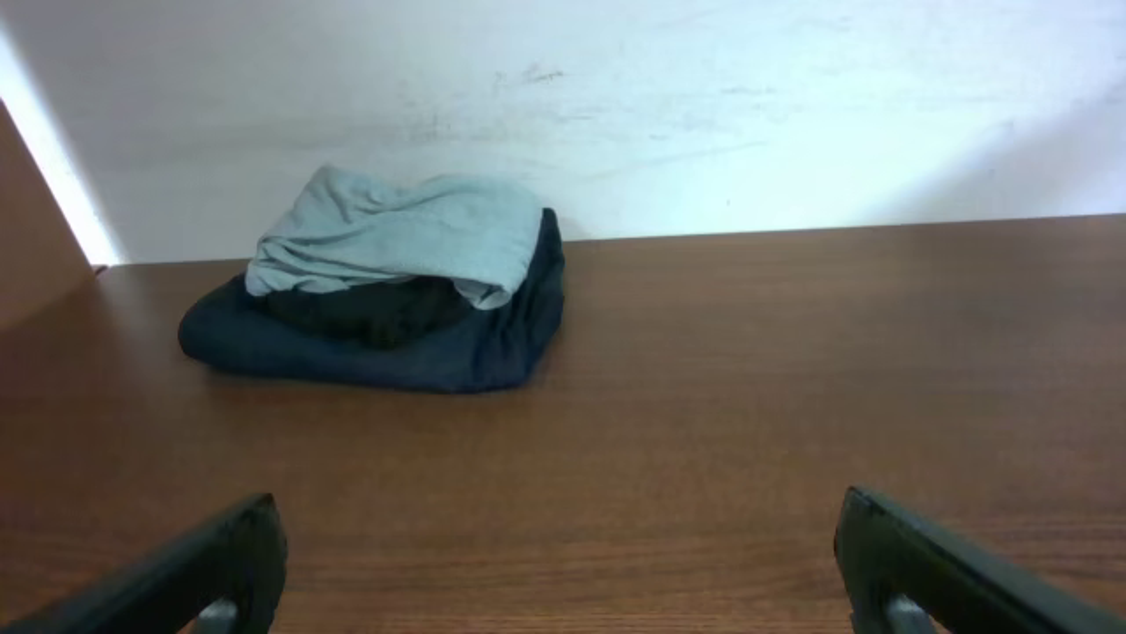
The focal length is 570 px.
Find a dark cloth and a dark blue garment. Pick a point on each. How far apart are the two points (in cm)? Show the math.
Dark cloth: at (384, 314), depth ≈ 40.5 cm
Dark blue garment: at (479, 354), depth ≈ 39.7 cm
Difference across the image ≈ 7.4 cm
Depth difference = 40.5 − 39.7 = 0.8 cm
Total distance = √(difference across the image² + depth difference²) = √(7.4² + 0.8²) = 7.4 cm
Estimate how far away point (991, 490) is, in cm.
29.9
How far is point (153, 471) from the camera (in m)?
0.36
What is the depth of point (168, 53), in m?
0.55
